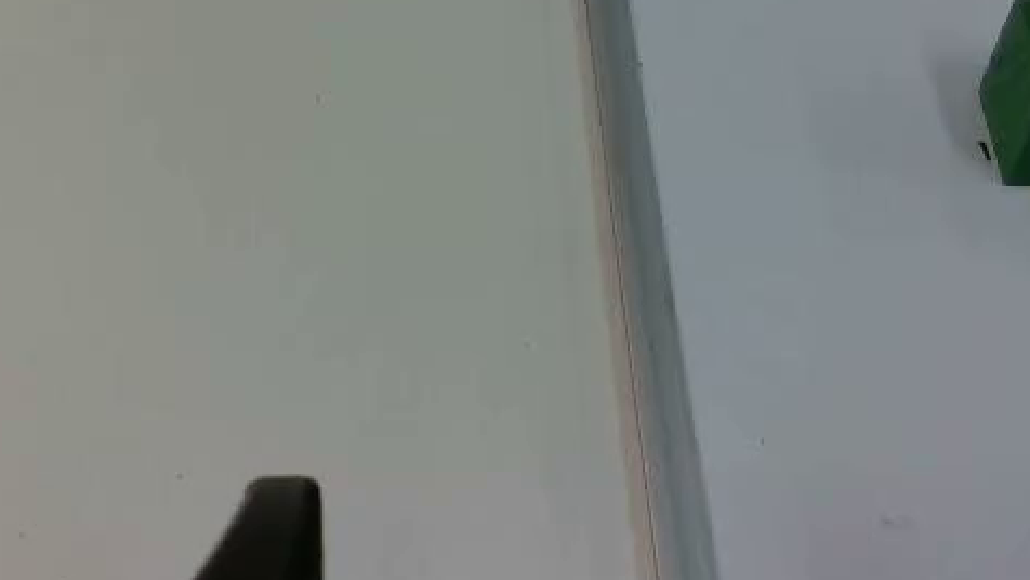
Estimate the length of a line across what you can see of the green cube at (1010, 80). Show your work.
True span ≈ 6.2 cm
Opposite edges: (1010, 9), (1010, 185)
Span in the image = 185 - 9 = 176 px
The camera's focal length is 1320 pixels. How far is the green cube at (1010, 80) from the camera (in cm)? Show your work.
Depth = focal length * true span / span in the image = 1320 * 6.2 / 176 = 46.5 cm
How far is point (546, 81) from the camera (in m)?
0.536
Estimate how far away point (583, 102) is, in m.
0.526
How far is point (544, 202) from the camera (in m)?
0.494
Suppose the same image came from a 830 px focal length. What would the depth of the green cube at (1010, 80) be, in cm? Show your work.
Depth = focal length * true span / span in the image = 830 * 6.2 / 176 = 29.2 cm
